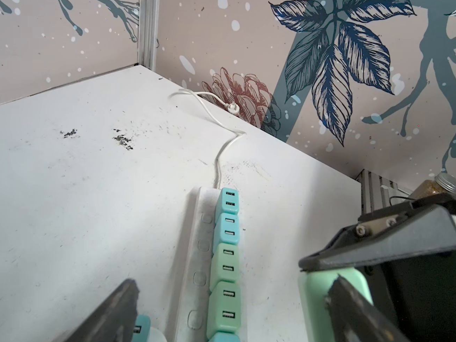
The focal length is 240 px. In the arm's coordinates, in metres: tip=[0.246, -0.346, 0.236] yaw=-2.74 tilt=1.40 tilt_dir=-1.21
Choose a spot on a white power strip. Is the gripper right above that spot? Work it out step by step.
White power strip: pixel (193, 276)
Going straight down, the gripper lands: below the image
Gap right in the image ≈ 0.003 m
Gap up in the image ≈ 0.103 m
Image right, in the arm's axes = (cos(yaw), sin(yaw)) = (cos(-2.74), sin(-2.74)) = (-0.920, -0.391)
Image up, in the arm's axes = (-sin(yaw), cos(yaw)) = (0.391, -0.920)
Move = gap right × image right + gap up × image up = 0.003 × (-0.920, -0.391) + 0.103 × (0.391, -0.920) = (0.038, -0.096) m
New position = tip + move = (0.246, -0.346) + (0.038, -0.096) = (0.284, -0.442) m
Length of the move = √(0.038² + (-0.096)²) = 0.103 m
Lined up (within 0.02 m)? 0.103 ≥ 0.02, so no
